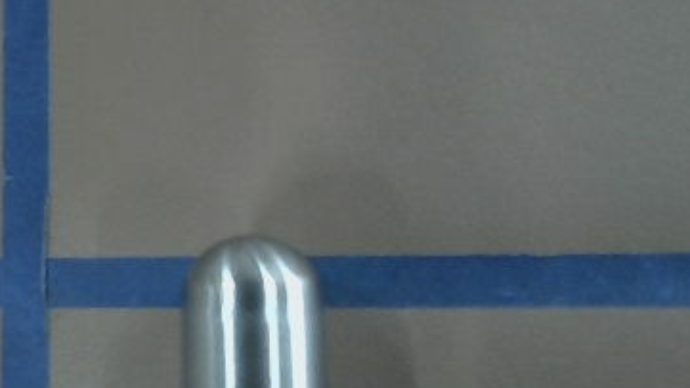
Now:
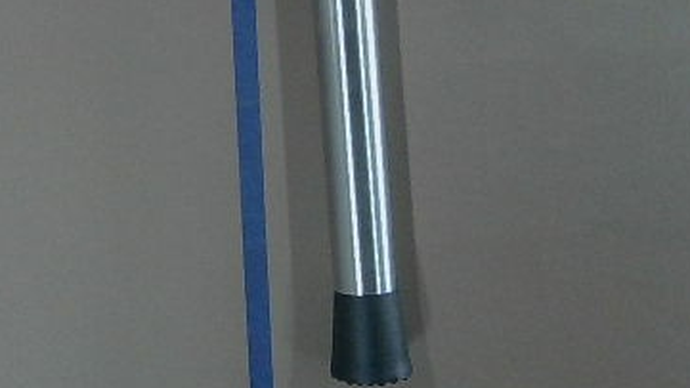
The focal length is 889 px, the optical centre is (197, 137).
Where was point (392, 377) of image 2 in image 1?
out of view
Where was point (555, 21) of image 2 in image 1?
out of view
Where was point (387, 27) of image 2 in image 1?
out of view
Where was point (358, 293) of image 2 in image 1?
out of view
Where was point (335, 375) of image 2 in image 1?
out of view
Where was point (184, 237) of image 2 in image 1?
out of view
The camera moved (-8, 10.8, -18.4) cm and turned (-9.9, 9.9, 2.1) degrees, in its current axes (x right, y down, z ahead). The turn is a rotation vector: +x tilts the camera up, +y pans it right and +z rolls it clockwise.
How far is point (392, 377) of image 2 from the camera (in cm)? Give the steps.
In image 1: out of view, so can't triangulate
Depth by eye ≈ 35.3 cm
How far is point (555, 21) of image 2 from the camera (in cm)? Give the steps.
In image 1: out of view, so can't triangulate
Depth by eye ≈ 36.6 cm
